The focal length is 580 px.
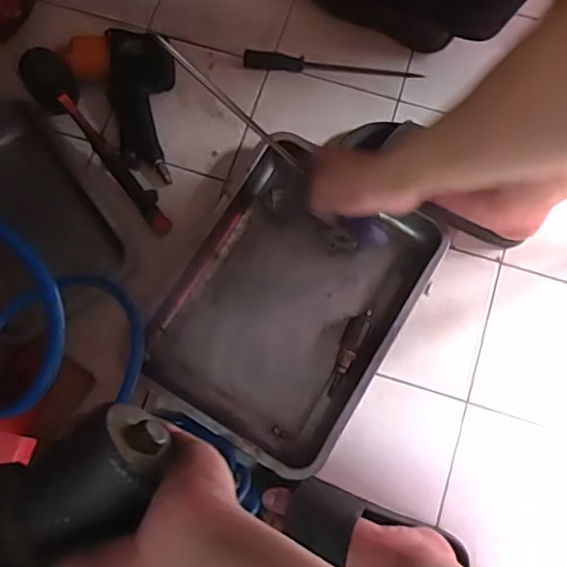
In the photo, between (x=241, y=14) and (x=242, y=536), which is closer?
(x=242, y=536)

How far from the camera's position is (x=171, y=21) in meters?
0.919

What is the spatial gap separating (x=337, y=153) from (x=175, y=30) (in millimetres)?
568

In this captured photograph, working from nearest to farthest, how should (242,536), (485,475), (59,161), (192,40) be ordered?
(242,536)
(485,475)
(59,161)
(192,40)

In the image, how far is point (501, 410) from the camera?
2.534ft

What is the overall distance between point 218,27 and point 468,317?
1.931ft

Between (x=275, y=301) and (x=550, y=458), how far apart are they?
0.415m

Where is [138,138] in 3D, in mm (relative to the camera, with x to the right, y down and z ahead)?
(-211, -211, 851)

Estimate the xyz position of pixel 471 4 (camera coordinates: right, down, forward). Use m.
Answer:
(0.237, -0.352, 0.738)

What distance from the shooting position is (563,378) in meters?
0.793

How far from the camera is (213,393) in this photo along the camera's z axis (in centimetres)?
76.9

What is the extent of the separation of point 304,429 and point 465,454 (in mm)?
211

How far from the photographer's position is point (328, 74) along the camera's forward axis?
35.07 inches

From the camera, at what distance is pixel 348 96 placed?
34.86 inches

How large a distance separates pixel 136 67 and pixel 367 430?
59.7 cm

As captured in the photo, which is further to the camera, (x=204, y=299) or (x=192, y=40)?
(x=192, y=40)

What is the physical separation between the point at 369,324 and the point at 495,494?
269 mm

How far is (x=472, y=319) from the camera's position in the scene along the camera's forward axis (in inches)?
31.95

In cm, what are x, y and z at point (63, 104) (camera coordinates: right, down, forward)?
(-31.3, -25.4, 83.2)

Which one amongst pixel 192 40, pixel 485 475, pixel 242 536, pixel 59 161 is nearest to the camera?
pixel 242 536

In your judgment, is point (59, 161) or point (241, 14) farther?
point (241, 14)

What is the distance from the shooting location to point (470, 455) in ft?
2.487

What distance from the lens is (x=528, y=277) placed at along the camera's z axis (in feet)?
2.689
